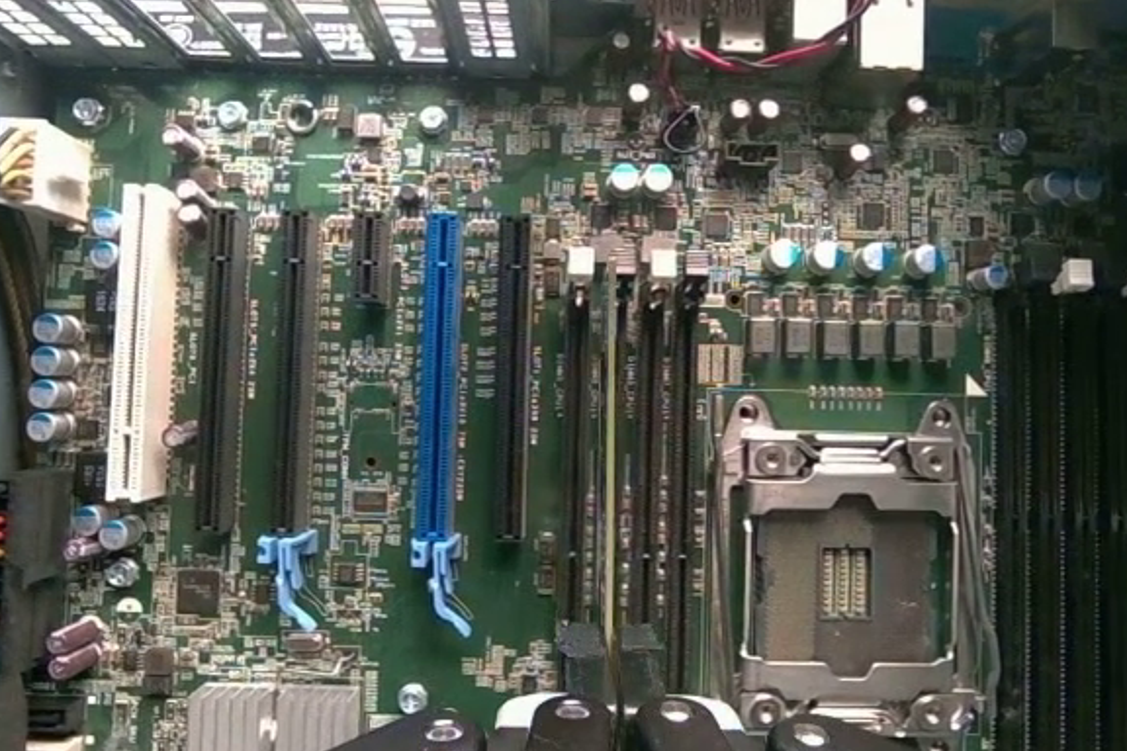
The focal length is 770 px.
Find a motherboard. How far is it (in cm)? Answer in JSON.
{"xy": [458, 374], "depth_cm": 22.1}
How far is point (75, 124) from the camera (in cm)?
22.4
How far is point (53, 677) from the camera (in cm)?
21.0
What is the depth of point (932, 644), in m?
0.217
